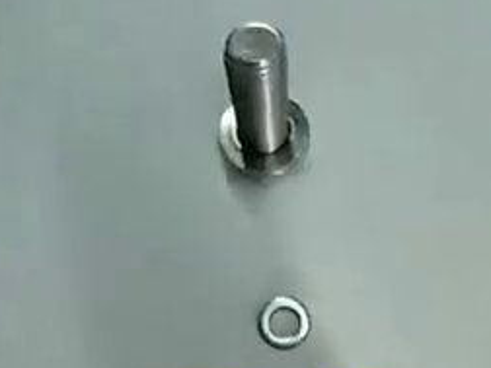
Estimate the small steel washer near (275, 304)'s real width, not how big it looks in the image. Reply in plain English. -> Best guess: 19 millimetres.
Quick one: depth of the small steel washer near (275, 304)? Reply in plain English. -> Close to 152 millimetres.
